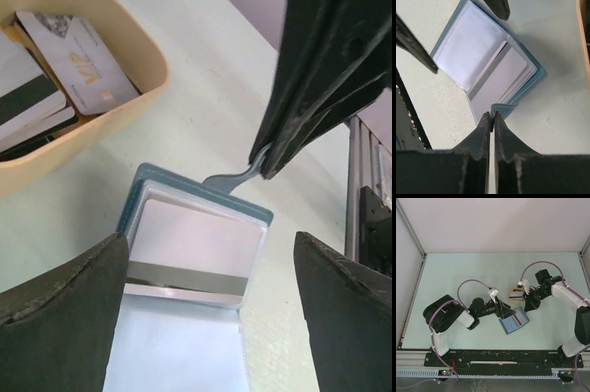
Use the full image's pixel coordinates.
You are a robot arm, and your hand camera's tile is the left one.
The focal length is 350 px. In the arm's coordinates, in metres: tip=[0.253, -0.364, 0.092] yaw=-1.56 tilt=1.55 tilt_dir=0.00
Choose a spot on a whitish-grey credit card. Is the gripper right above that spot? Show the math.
Whitish-grey credit card: pixel (193, 245)
Spot straight below the gripper: (135, 292)
Error right in the image ≈ 0.021 m
Error up in the image ≈ 0.027 m
Image right, in the arm's axes = (cos(yaw), sin(yaw)) = (cos(-1.56), sin(-1.56)) = (0.011, -1.000)
Image up, in the arm's axes = (-sin(yaw), cos(yaw)) = (1.000, 0.011)
Move = error right × image right + error up × image up = 0.021 × (0.011, -1.000) + 0.027 × (1.000, 0.011) = (0.027, -0.021) m
Goal = tip + move = (0.253, -0.364) + (0.027, -0.021) = (0.280, -0.385) m
Length of the move = √(0.027² + (-0.021)²) = 0.034 m
Lined up (within 0.02 m)? 0.034 ≥ 0.02, so no
